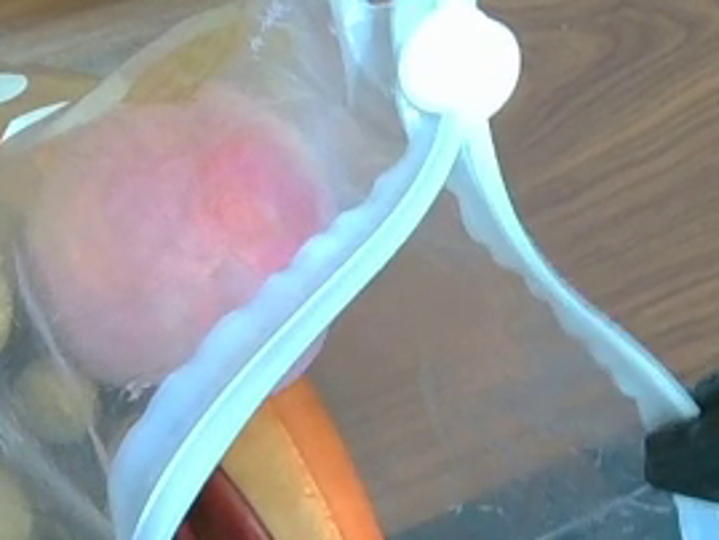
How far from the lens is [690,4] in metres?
0.55

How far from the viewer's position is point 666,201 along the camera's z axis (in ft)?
1.75

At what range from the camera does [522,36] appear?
49.4cm

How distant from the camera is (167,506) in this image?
117 mm

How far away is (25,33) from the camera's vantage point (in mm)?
372

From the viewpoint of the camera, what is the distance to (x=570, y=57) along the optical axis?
1.667ft

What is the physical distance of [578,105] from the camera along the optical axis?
0.51 m

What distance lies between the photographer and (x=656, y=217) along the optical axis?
52.9cm

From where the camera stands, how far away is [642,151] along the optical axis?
0.53 metres
